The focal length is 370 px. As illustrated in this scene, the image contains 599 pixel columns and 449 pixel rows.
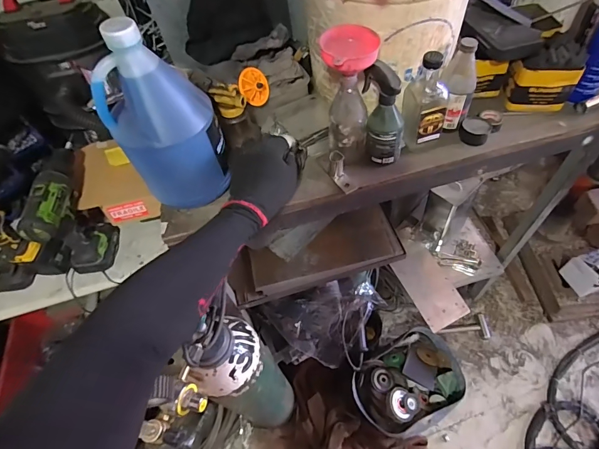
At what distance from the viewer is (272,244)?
0.981 metres

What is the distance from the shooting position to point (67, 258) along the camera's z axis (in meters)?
0.944

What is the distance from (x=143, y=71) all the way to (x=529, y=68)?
25.77 inches

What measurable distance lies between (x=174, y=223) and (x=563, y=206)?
1.537 m

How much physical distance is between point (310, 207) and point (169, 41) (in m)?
0.422

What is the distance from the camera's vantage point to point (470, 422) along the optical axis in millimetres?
1301

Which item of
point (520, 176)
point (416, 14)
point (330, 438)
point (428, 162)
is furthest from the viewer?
point (520, 176)

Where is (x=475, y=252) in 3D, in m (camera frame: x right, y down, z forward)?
(0.619, 0.098, 1.228)

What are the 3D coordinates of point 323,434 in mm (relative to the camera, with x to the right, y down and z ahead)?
(88, 721, 1252)

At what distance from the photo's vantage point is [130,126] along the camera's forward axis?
1.727 ft

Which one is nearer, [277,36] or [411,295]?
[277,36]

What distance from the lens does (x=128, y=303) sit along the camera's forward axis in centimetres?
35.2

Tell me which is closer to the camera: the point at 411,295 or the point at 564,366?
the point at 411,295

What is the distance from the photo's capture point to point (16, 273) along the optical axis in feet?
3.059

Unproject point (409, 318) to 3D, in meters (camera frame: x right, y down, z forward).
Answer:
(0.480, 0.405, 1.537)

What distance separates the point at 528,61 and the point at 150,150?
2.206 feet

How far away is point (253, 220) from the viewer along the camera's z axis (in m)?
0.509

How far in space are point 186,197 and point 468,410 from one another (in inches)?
51.80

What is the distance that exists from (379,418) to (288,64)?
1103mm

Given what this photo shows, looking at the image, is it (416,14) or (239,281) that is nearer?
(416,14)

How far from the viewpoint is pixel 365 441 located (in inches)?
51.26

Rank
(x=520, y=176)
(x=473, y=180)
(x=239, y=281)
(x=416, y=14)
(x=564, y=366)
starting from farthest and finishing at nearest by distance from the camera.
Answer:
1. (x=520, y=176)
2. (x=564, y=366)
3. (x=473, y=180)
4. (x=239, y=281)
5. (x=416, y=14)

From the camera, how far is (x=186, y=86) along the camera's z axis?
533mm
